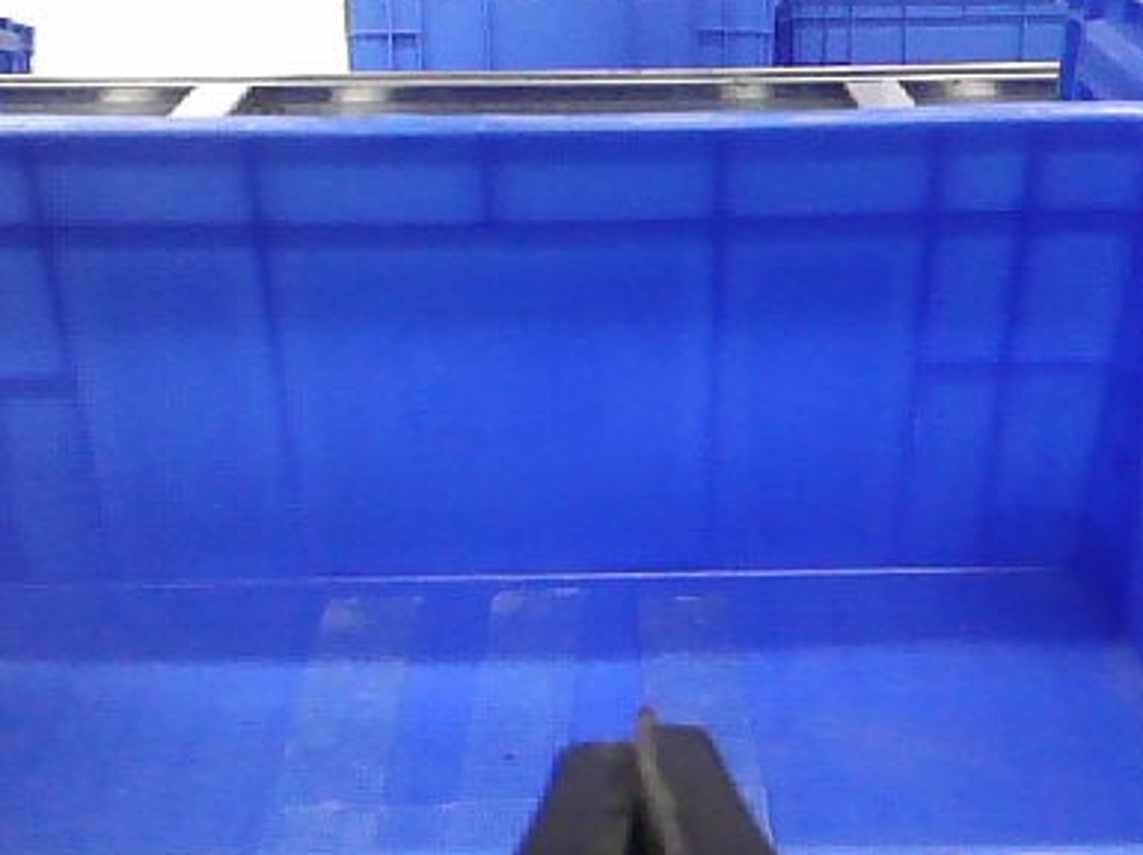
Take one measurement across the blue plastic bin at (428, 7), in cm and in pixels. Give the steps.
Real size ~ 36.5 cm
Edge pixels: (349, 9), (773, 5)
Apparent size = sqrt((773 - 349)**2 + (9 - 5)**2) = 424 px
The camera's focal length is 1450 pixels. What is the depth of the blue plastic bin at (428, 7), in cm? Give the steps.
Depth = focal length * real size / apparent size = 1450 * 36.5 / 424 = 124.8 cm
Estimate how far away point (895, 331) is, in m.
0.443
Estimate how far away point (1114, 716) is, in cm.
41.8
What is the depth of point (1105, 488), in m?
0.458
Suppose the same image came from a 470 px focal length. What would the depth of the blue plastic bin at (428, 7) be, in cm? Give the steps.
Depth = focal length * real size / apparent size = 470 * 36.5 / 424 = 40.5 cm
